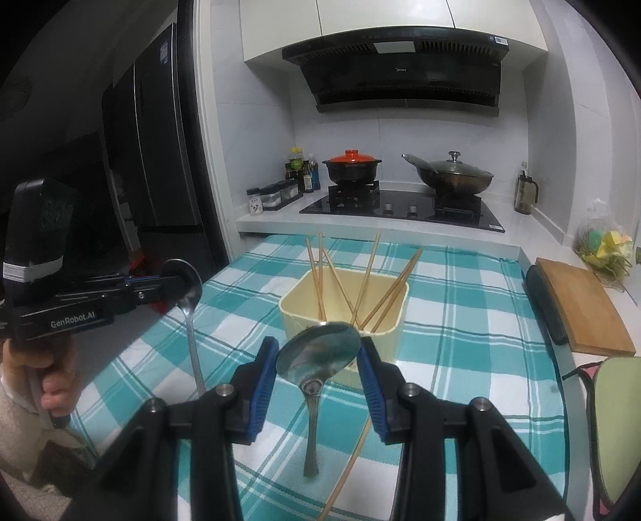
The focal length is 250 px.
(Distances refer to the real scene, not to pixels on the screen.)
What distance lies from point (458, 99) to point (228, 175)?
3.406ft

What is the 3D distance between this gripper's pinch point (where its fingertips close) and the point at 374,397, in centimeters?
5.0

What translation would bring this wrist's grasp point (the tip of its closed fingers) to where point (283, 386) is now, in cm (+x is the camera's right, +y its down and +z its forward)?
(-5.3, 13.2, 22.3)

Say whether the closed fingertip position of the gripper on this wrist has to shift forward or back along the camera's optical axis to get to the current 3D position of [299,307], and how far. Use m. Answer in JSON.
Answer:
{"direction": "forward", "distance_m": 0.246}

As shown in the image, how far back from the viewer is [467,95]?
2.254 feet

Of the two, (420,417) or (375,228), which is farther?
(375,228)

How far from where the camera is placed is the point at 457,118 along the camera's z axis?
2.759ft

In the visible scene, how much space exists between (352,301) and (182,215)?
982 millimetres

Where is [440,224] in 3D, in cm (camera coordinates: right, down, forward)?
(39.8, -16.9, 70.7)

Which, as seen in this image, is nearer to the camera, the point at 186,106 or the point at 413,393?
the point at 413,393

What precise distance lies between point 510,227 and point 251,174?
1.059 meters

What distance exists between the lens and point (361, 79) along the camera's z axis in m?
0.804

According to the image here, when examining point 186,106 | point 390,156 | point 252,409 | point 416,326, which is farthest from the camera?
point 390,156

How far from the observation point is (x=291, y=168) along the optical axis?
46.13 inches

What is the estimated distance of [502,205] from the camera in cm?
88.6

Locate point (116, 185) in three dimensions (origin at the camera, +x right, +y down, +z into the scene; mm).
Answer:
(-2154, -989, 1855)

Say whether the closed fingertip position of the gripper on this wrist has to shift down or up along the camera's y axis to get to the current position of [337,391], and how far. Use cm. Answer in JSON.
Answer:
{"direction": "down", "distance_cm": 13.2}

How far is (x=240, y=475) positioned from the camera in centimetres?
22.4

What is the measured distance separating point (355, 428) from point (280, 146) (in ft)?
4.064

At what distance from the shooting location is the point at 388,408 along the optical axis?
0.074 m

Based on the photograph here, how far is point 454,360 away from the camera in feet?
1.126

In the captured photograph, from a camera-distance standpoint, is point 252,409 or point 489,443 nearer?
point 489,443

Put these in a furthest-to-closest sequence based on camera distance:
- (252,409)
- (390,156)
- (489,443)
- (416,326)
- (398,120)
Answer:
(390,156)
(398,120)
(416,326)
(252,409)
(489,443)

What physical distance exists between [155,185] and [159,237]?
1.062ft

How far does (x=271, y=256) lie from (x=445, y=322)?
53.3 cm

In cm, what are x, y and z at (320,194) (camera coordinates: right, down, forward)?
(2.1, -42.1, 120.3)

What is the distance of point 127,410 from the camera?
0.958 feet
